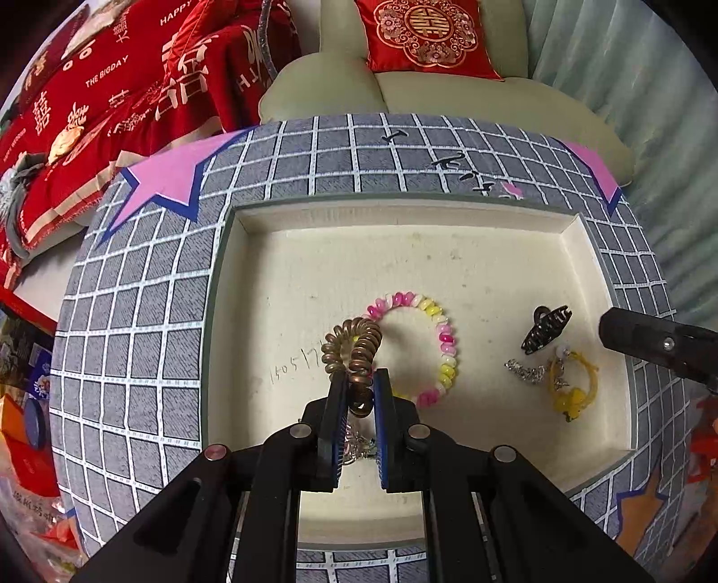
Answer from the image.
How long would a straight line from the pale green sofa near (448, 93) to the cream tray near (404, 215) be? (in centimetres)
~56.3 centimetres
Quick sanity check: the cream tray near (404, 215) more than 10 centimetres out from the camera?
Yep
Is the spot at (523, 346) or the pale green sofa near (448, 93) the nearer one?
The spot at (523, 346)
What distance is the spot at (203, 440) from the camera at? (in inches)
~4.6 inches
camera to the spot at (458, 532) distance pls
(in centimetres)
~4.1 centimetres
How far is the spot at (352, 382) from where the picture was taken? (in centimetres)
~11.8 centimetres
